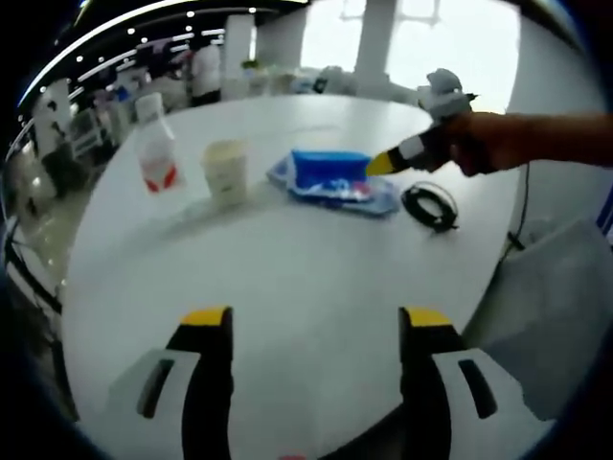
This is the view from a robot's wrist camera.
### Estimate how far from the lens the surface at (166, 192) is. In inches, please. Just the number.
7.6

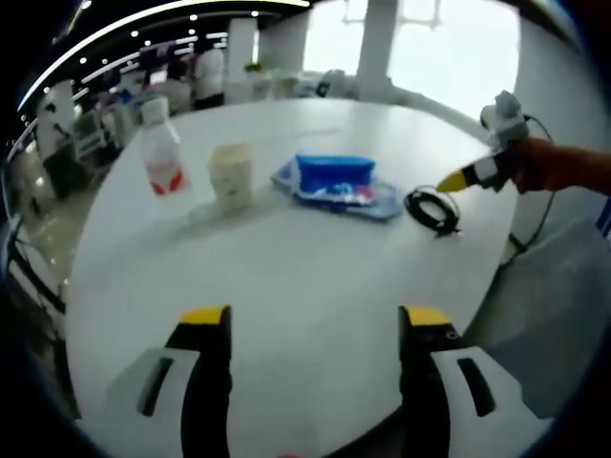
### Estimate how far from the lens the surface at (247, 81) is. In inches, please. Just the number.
87.5

